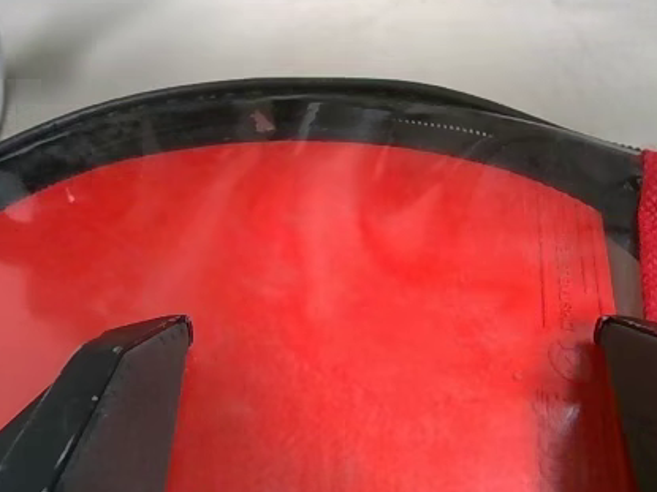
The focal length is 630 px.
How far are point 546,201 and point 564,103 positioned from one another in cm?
5.8

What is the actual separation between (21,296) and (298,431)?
0.06 m

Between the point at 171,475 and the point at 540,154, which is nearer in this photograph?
the point at 171,475

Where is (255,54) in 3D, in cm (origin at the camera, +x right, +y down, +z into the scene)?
(-2.2, -5.8, 19.3)

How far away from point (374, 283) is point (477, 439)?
3.4 centimetres

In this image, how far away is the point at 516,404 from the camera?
0.10 meters

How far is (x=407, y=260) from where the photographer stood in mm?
119

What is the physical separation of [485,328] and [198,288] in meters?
0.05

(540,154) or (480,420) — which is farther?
(540,154)

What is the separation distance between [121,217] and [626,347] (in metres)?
0.10

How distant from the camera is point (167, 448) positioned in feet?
0.32

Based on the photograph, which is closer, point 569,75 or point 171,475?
point 171,475

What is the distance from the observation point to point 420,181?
0.13 metres

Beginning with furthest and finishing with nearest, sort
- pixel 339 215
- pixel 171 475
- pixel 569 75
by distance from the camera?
pixel 569 75 > pixel 339 215 > pixel 171 475

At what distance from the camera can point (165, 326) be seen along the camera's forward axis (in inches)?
3.97

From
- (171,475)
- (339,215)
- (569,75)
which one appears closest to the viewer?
(171,475)

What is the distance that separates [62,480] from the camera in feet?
0.20

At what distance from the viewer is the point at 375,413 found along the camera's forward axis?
100 mm

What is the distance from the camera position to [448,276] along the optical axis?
0.12 metres

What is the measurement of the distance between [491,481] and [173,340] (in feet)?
0.18

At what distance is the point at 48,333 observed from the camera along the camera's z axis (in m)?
0.12

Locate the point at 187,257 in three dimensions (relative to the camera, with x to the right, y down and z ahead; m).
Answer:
(-0.028, 0.002, 0.124)

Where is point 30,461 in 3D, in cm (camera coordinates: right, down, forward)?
(-3.0, 2.2, 6.1)
